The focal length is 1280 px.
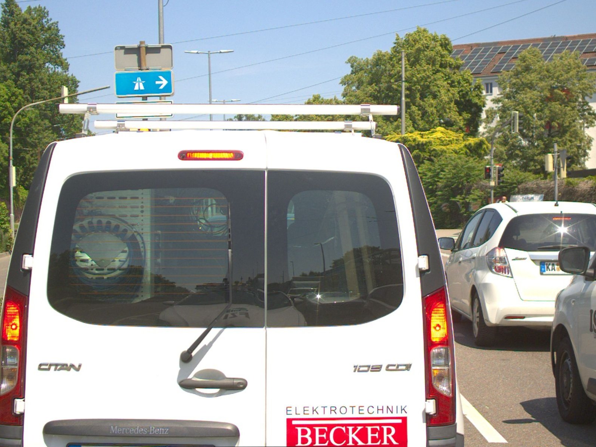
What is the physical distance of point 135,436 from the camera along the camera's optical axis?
4.40 m

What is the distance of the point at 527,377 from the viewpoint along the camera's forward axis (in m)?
11.3

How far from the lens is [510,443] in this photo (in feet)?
26.6

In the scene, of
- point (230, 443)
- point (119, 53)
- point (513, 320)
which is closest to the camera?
point (230, 443)

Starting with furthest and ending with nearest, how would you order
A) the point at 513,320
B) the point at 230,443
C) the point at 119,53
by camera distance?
the point at 119,53 > the point at 513,320 > the point at 230,443

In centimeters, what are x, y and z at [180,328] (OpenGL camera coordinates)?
(-40, -36, -436)

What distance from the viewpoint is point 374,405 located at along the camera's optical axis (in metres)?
4.45

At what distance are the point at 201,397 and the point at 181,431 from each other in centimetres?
15

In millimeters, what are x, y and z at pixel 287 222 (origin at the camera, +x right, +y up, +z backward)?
(-36, 3, -4436)

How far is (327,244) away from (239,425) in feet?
3.26

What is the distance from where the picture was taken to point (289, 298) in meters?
4.36

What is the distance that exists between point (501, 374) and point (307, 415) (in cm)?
729

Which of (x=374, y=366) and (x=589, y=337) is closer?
(x=374, y=366)

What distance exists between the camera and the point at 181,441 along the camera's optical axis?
14.2ft

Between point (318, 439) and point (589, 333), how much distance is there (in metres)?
4.42

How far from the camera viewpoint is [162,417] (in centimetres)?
437

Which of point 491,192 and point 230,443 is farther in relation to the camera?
point 491,192

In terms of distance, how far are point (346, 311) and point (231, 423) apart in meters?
0.87

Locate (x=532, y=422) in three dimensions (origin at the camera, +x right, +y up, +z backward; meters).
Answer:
(1.63, -1.37, -8.91)

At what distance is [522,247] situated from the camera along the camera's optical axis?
43.0ft

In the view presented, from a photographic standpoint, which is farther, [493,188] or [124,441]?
[493,188]

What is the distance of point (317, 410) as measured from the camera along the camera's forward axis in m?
4.42

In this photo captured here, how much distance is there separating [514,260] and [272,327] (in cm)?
868
